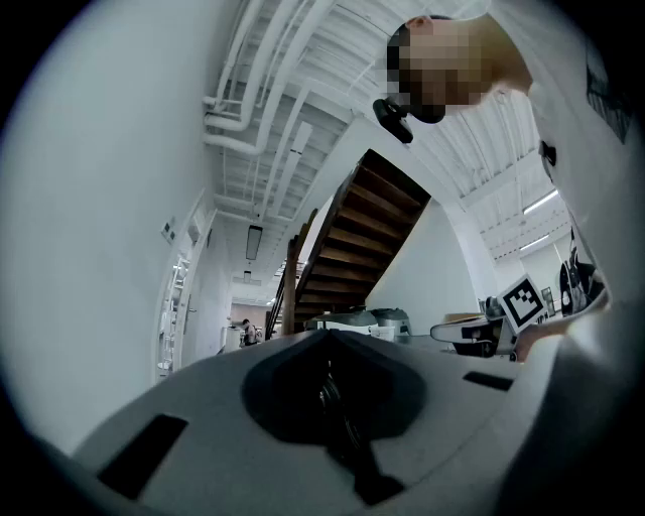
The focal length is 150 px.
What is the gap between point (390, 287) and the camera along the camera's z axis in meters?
2.147

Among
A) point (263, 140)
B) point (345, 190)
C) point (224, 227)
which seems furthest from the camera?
point (224, 227)

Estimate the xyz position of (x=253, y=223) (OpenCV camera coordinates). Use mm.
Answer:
(-1053, -499, 2035)

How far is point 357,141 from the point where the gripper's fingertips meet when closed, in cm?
145.0

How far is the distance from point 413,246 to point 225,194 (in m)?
2.554

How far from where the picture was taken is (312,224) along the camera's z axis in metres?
2.047

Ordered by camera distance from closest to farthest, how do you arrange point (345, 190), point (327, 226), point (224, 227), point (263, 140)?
point (263, 140), point (345, 190), point (327, 226), point (224, 227)

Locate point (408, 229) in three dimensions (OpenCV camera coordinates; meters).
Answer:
(1.181, -0.409, 2.000)

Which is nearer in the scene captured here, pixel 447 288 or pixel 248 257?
pixel 447 288

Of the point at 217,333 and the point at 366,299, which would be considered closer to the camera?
the point at 366,299

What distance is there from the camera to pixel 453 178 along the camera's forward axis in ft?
4.913

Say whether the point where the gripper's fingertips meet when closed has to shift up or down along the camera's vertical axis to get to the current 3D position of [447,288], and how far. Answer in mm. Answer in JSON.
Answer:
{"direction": "down", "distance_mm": 311}

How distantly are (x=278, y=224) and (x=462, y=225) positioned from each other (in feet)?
9.216

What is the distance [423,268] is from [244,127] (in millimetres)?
2369

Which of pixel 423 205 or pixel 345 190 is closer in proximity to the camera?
pixel 345 190

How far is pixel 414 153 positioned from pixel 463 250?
1213 millimetres

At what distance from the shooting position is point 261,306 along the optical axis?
479.6 centimetres

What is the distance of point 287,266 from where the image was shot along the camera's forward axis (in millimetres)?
2308

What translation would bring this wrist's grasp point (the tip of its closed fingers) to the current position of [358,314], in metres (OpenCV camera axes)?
(0.261, 0.430, 1.105)

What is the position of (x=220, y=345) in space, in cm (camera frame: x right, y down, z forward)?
(-284.0, 234.8, 323.0)

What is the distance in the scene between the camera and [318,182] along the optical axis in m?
1.502

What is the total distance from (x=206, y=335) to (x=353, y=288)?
8.447 feet

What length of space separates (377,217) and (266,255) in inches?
106.84

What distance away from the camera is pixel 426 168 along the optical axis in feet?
4.118

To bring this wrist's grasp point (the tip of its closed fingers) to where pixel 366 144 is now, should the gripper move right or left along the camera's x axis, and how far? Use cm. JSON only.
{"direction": "right", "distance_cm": 33.7}

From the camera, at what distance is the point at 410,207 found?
1843 millimetres

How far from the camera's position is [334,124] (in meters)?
1.113
